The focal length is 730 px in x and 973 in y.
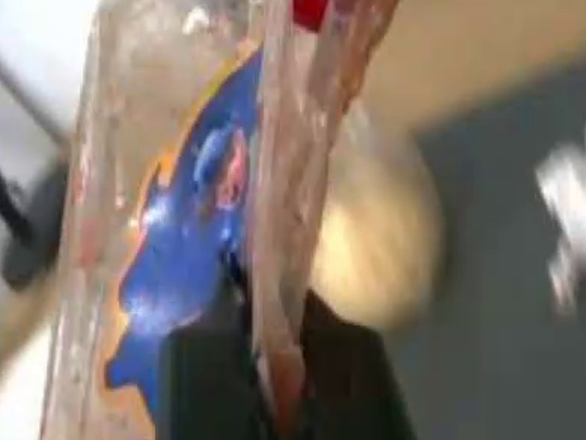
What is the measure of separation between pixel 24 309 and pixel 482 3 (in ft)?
1.911

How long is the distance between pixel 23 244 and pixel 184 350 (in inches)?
33.03

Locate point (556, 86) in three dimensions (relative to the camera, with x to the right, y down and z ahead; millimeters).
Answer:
(157, -59, 475)

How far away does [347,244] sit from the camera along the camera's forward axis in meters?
0.429

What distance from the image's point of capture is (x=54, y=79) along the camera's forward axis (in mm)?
985

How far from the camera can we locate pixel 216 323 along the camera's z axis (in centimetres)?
11.9

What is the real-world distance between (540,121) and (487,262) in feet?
0.260

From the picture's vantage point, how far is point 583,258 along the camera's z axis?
0.392 metres

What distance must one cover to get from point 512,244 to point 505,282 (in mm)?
20

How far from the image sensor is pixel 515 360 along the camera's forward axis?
393 millimetres

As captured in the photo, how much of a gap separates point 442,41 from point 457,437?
0.875 ft

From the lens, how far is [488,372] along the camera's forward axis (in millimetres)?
400

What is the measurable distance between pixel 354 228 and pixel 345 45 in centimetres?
30.2

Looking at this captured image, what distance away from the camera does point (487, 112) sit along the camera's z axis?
19.88 inches

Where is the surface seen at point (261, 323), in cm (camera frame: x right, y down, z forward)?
(-0.5, 1.2, 11.7)

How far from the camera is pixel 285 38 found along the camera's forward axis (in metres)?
0.128

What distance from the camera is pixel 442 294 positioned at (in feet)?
1.467

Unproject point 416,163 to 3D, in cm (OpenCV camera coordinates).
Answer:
(7.5, -2.5, 47.7)
